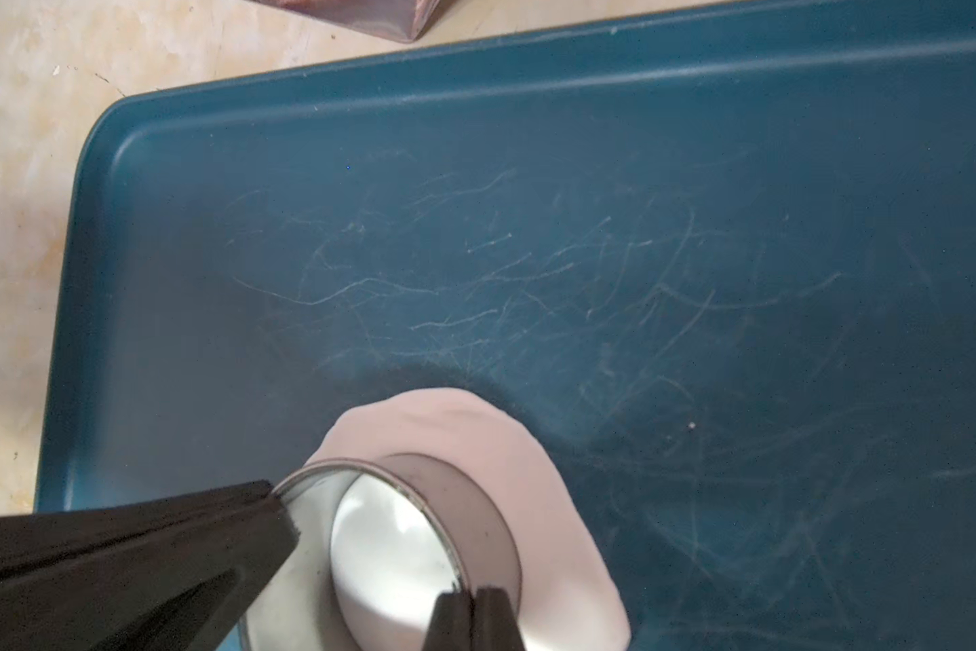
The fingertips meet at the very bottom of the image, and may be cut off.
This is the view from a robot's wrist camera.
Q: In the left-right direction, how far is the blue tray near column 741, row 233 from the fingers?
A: Right 6.5 cm.
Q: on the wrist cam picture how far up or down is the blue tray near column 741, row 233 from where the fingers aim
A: Up 6.6 cm.
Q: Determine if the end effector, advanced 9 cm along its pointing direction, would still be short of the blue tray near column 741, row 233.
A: No.
